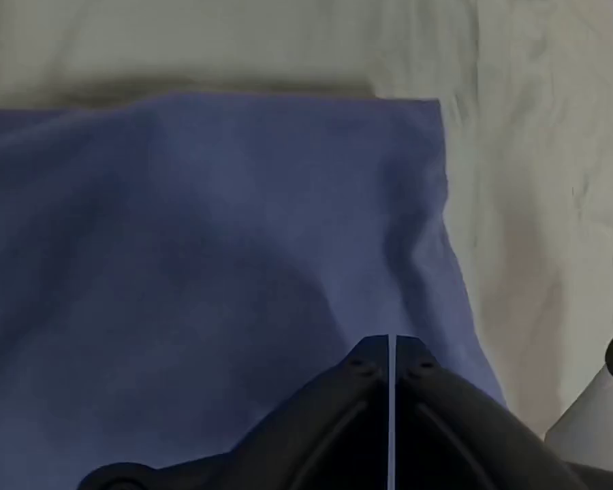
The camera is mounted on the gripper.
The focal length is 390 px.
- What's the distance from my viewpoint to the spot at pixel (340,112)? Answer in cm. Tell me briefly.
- Somewhere near 16.9 centimetres.
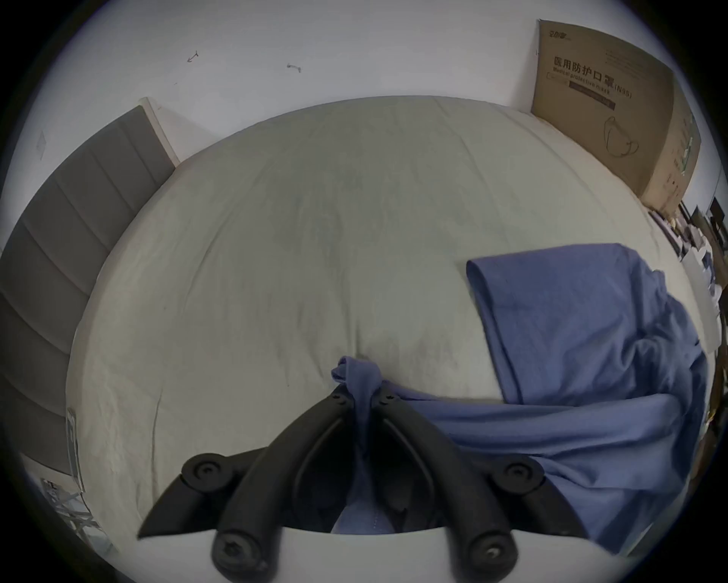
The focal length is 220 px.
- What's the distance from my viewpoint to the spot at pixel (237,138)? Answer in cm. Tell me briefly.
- Somewhere near 46.0 centimetres.
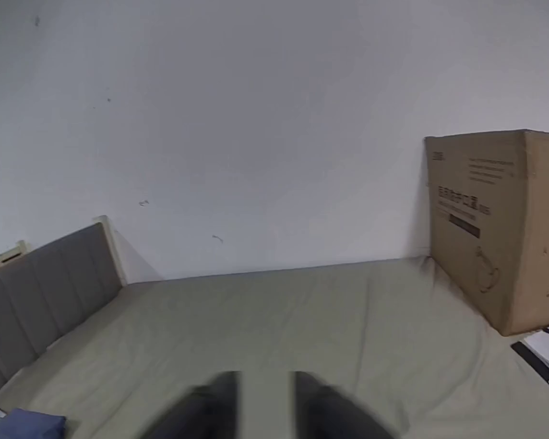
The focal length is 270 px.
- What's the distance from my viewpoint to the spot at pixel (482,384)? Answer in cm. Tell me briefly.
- Somewhere near 37.1 centimetres.
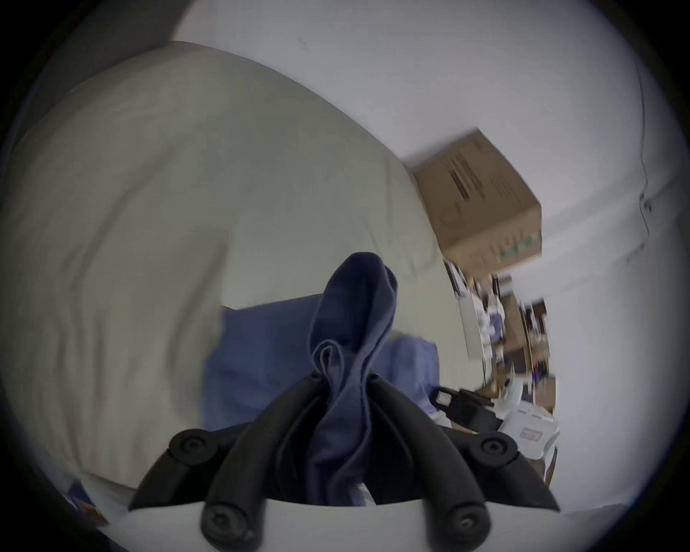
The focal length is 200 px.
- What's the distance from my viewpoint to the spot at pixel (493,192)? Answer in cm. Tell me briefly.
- Somewhere near 67.5 centimetres.
